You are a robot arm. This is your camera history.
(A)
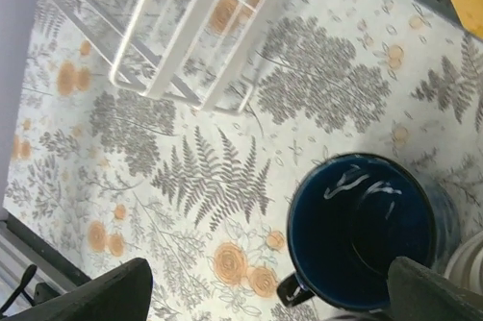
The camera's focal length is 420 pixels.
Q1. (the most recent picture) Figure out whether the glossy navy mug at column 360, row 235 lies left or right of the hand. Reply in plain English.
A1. Relative to the end effector, the glossy navy mug at column 360, row 235 falls on the right.

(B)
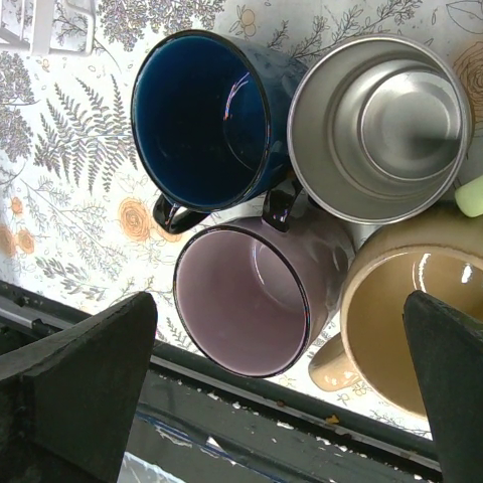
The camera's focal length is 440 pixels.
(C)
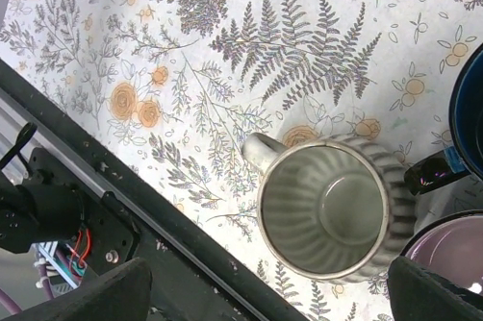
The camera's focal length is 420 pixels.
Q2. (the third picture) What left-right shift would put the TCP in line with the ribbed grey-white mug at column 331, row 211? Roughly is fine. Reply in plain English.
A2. Measured sideways from the fingers, the position of the ribbed grey-white mug at column 331, row 211 is 48 mm right.

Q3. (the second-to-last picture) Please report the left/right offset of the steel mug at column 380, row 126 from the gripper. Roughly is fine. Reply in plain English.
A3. Lining my fingers up with the steel mug at column 380, row 126 takes a sideways move of 59 mm right.

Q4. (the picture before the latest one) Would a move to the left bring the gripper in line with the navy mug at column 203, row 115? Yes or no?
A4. Yes

